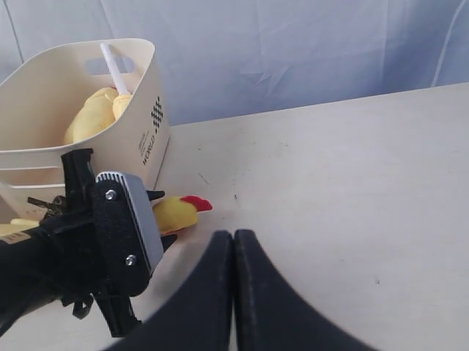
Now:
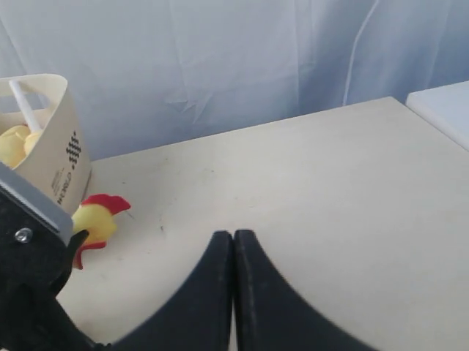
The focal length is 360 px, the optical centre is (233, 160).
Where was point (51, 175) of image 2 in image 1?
[139, 137]
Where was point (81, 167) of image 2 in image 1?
[162, 131]
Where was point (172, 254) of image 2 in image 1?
[244, 223]
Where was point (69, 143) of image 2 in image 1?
[154, 108]
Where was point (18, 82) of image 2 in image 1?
[108, 46]
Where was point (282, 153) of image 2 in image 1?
[361, 133]
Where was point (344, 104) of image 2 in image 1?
[433, 84]
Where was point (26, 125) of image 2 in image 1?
[115, 88]
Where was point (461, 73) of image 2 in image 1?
out of view
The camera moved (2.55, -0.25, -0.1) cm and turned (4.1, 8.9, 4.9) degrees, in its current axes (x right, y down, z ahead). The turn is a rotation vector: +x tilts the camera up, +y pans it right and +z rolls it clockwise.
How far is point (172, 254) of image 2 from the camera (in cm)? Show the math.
Same point in image 1: (244, 223)
Lens distortion: small
With the camera's turn undone = (244, 223) rotated by (-4.1, -8.9, -4.9) degrees = (194, 252)
Parallax in x = 194 − 172 = 22 px
Pixels from centre = 194 − 233 = -39 px
Depth = (focal length × move right − pixels from centre × move ahead) / parallax = (360 × 2.55 − (-39) × (-0.1)) / 22 = (918 − 3.9) / 22 = 914.1 / 22 = 41.6 cm
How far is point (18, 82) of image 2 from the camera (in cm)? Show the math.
Same point in image 1: (108, 46)
Lens distortion: small
With the camera's turn undone = (108, 46) rotated by (-4.1, -8.9, -4.9) degrees = (36, 81)
Parallax in x = 36 − 18 = 18 px
Pixels from centre = 36 − 233 = -197 px
Depth = (focal length × move right − pixels from centre × move ahead) / parallax = (360 × 2.55 − (-197) × (-0.1)) / 18 = (918 − 19.7) / 18 = 898.3 / 18 = 49.9 cm
